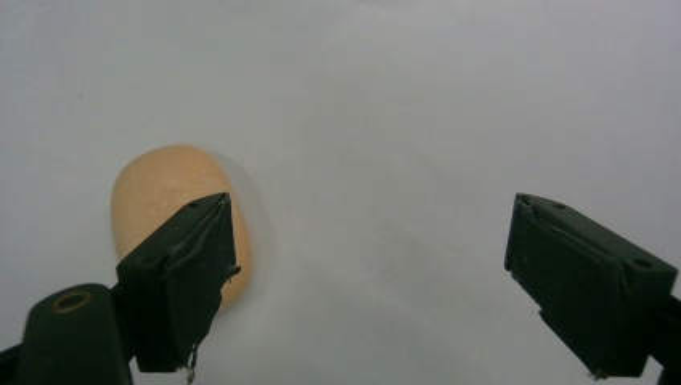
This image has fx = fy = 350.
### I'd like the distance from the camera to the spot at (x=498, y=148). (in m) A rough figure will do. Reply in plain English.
Maybe 0.22 m.

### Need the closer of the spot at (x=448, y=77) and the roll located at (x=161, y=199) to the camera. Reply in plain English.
Going with the roll located at (x=161, y=199).

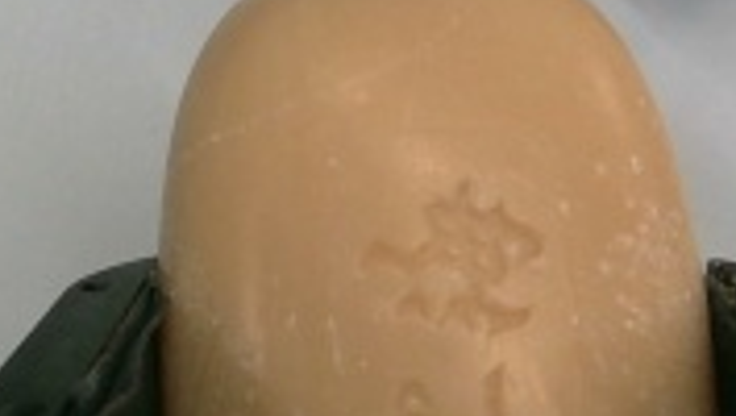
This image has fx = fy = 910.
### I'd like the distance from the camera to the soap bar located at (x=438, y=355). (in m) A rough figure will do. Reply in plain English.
Maybe 0.08 m.

